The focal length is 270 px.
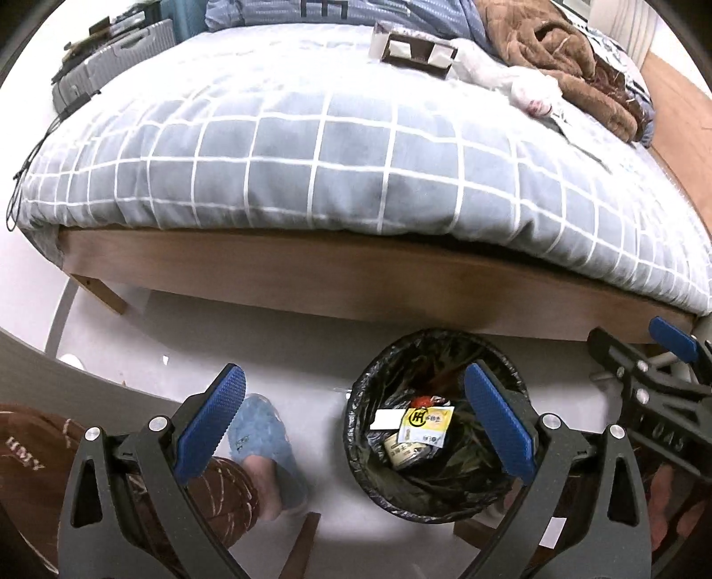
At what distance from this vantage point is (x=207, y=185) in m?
0.175

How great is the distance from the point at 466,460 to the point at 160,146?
591 millimetres

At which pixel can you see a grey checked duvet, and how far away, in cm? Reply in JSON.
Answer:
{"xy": [337, 147], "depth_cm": 16.5}

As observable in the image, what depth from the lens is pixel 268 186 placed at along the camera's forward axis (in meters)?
0.175

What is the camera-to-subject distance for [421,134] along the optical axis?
0.540 ft

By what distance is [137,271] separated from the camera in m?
0.323

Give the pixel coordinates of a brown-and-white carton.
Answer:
[416, 48]

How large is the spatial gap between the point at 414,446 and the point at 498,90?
0.625 meters

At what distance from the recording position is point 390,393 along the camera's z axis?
0.446 meters

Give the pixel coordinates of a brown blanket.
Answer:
(565,53)

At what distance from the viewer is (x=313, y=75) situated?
0.191m

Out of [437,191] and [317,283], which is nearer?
[437,191]

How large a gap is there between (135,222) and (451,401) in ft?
1.950

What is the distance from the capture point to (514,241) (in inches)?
7.10

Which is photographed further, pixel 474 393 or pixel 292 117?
pixel 292 117

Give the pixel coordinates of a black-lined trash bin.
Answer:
(369, 445)

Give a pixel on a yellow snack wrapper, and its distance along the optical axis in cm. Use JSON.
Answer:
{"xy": [426, 422], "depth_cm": 48.7}

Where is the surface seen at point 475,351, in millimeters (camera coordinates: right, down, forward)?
(187, 89, 389)

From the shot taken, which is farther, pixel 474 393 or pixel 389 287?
pixel 389 287

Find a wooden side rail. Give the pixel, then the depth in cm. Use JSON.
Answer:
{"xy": [311, 280], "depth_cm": 29.8}

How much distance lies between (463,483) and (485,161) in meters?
0.429

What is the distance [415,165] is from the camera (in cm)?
16.2

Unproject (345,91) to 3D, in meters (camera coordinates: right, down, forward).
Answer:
(-0.006, -0.158, 0.173)
